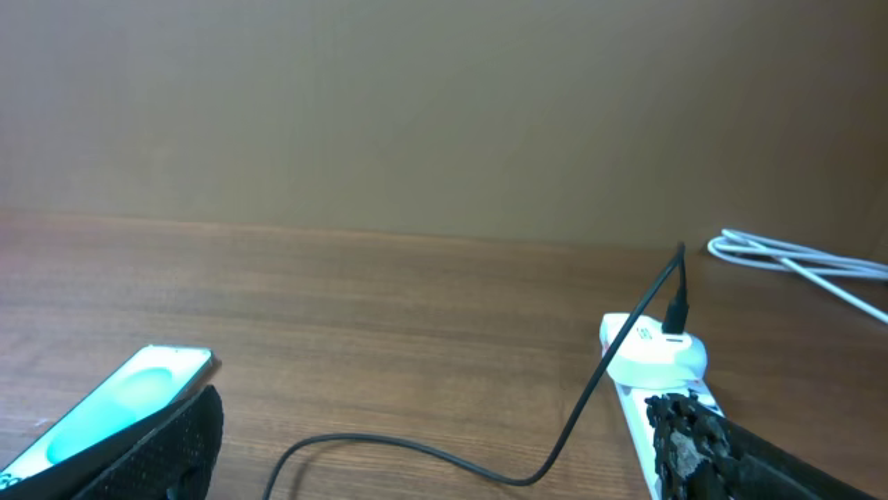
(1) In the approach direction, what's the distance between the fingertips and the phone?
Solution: Looks like 20.7 cm.
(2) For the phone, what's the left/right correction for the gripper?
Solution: Something like 22.7 cm left.
